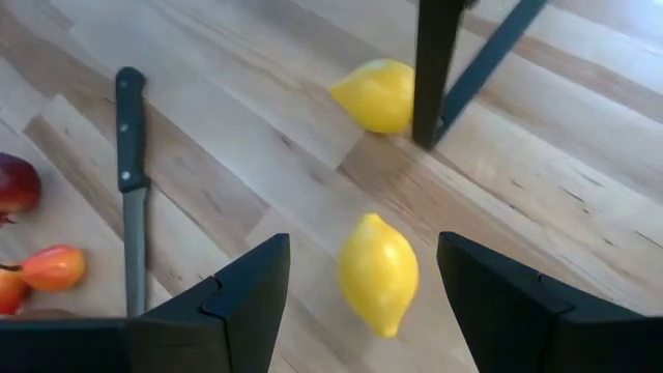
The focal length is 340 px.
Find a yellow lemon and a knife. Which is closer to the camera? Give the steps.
Yellow lemon: at (378, 269), depth: about 17.0 cm
Knife: at (130, 79), depth: about 26.6 cm
Compare the depths: 17.0 < 26.6
Closer to the camera: yellow lemon
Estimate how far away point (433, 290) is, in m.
0.194
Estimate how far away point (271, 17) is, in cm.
27.0
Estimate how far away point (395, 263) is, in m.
0.170
